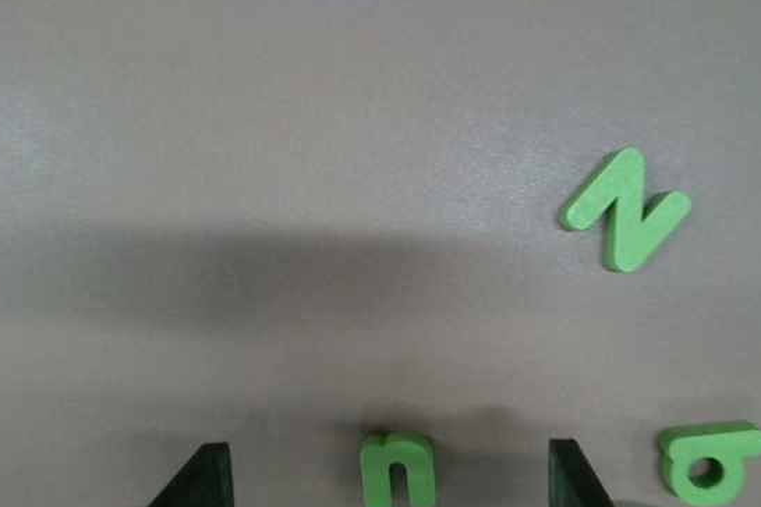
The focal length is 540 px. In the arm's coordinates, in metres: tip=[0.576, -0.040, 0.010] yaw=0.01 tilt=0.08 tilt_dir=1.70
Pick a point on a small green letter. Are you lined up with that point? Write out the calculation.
Small green letter: at (410, 450)
Spot straight below the gripper: (392, 439)
Gap right in the picture: about 0.005 m
Gap up in the picture: about -0.004 m
Picture right, in the arm's axes = (cos(yaw), sin(yaw)) = (cos(0.01), sin(0.01)) = (1.000, 0.010)
Picture up, in the arm's axes = (-sin(yaw), cos(yaw)) = (-0.010, 1.000)
Move = gap right * picture right + gap up * picture up = 0.005 * (1.000, 0.010) + (-0.004) * (-0.010, 1.000) = (0.005, -0.004) m
Goal = tip + move = (0.576, -0.040) + (0.005, -0.004) = (0.581, -0.044) m
Distance to move = sqrt(0.005^2 + (-0.004)^2) = 0.006 m
Lined up (within 0.02 m)? 0.006 < 0.02, so yes
